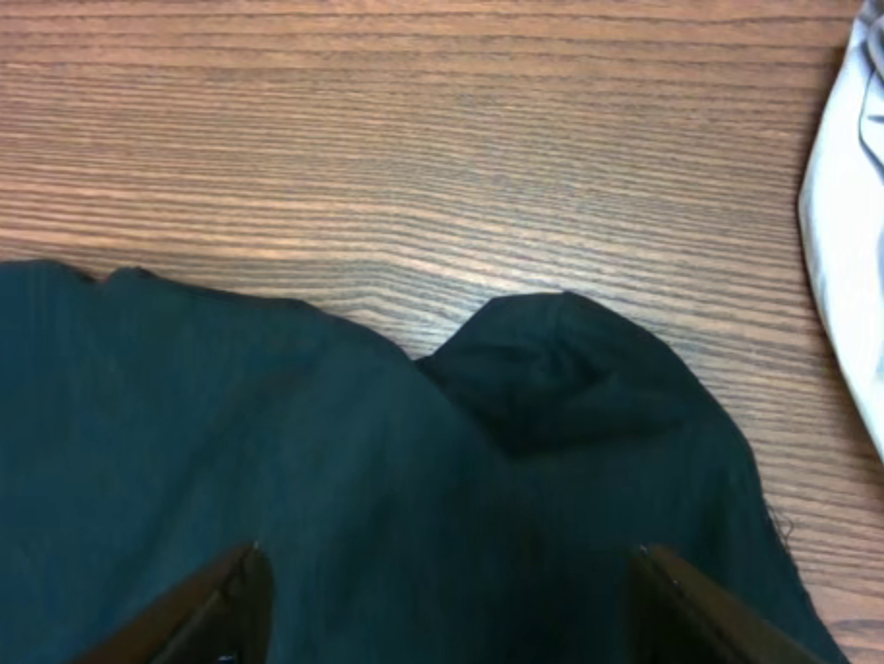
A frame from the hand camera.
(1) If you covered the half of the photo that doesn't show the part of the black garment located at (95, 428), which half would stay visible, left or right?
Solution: left
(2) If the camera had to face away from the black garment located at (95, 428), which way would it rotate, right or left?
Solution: right
